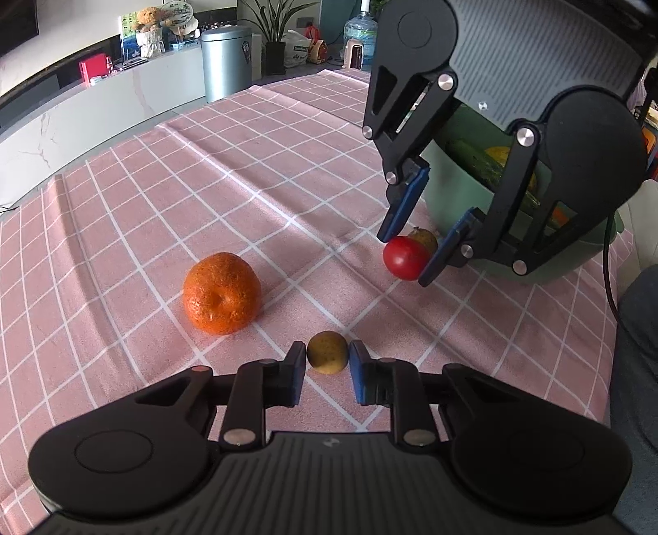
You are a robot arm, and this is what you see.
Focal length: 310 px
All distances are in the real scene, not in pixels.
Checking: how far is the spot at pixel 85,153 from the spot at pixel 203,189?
About 136.9 centimetres
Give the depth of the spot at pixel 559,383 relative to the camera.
About 17.3 centimetres
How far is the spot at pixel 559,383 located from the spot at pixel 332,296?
About 18.6 centimetres
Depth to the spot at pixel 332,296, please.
About 20.3 centimetres
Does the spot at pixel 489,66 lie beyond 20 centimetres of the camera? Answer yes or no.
No
